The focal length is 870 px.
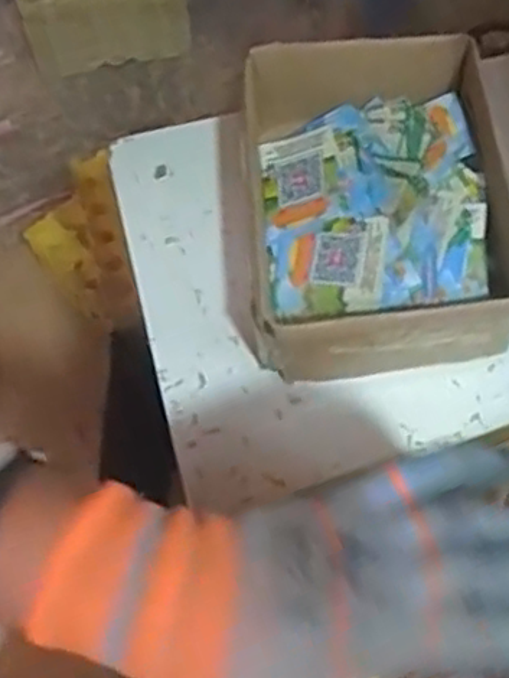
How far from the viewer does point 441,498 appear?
32.9cm

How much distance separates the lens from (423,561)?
308mm

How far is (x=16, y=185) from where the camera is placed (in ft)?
5.732

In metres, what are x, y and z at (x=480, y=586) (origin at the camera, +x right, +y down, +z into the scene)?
(0.080, 0.087, 0.305)

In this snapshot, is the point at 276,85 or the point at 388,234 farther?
the point at 276,85

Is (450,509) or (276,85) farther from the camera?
(276,85)

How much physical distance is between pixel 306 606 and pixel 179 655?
0.046 meters

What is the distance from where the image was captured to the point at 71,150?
173.1cm

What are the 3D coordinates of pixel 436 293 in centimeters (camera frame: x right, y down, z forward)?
(12.4, -3.1, 58.8)

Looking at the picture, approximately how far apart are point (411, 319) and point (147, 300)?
21.1 centimetres

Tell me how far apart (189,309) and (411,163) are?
0.197 metres

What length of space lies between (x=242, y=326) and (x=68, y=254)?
0.935 metres

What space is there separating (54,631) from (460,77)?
51.5 centimetres

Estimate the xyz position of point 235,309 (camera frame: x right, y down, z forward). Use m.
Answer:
(-0.013, -0.022, 0.657)

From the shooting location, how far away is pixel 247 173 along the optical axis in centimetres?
69.3

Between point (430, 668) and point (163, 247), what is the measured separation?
0.460 m

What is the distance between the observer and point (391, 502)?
32.3 cm

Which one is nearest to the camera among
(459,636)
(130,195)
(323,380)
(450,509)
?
(459,636)

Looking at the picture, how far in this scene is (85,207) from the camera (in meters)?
1.487

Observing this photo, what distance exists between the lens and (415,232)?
1.979 ft

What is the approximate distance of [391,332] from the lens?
561mm

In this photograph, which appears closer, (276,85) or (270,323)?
(270,323)

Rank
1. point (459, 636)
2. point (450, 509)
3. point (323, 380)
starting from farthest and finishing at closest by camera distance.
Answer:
point (323, 380), point (450, 509), point (459, 636)
